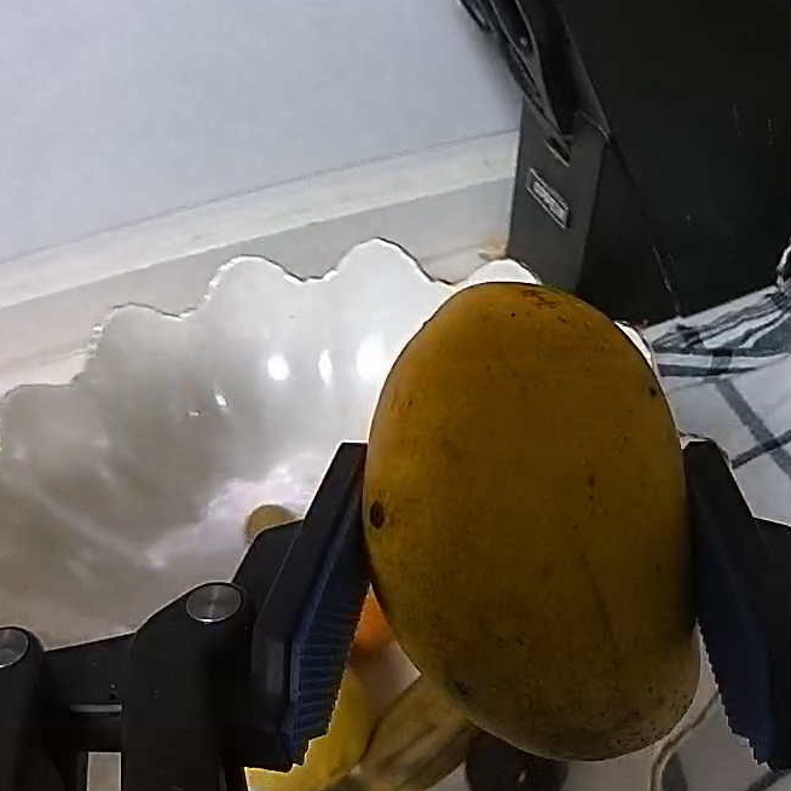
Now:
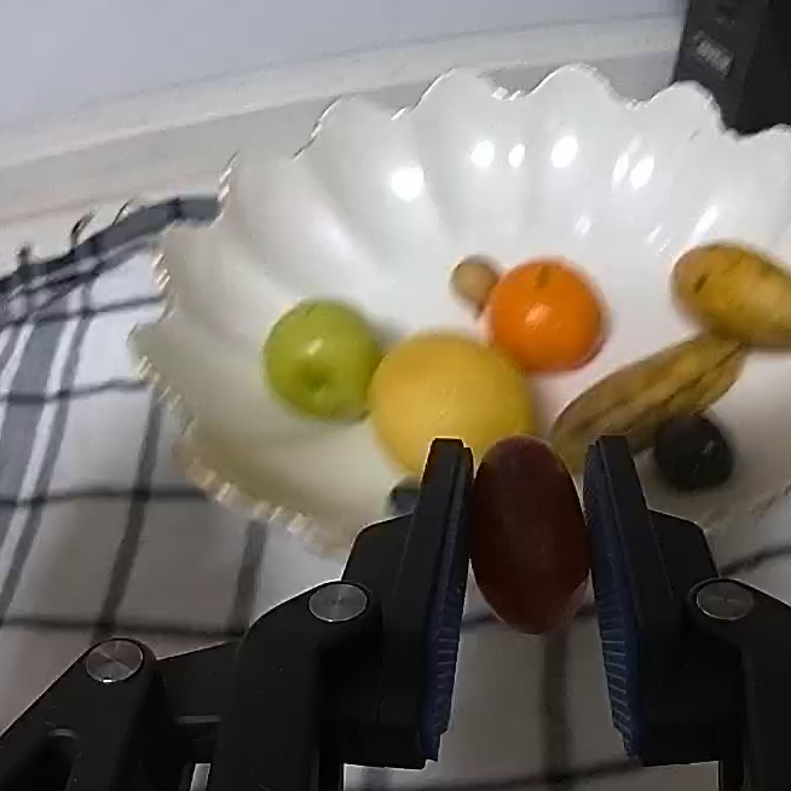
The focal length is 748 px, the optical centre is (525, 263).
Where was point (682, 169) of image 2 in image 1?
hidden
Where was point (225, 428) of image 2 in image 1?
hidden
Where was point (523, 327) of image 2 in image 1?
hidden
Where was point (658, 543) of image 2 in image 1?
on the gripper
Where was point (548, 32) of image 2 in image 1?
[366, 170]
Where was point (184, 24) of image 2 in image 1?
out of view
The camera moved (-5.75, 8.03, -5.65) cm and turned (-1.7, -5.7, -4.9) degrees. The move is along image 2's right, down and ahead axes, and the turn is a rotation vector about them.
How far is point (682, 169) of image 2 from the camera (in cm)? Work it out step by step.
Match in image 1: hidden, so can't triangulate
Depth ≈ 35.5 cm
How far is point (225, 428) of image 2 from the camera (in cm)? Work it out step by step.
Match in image 1: hidden, so can't triangulate
Depth ≈ 24.0 cm
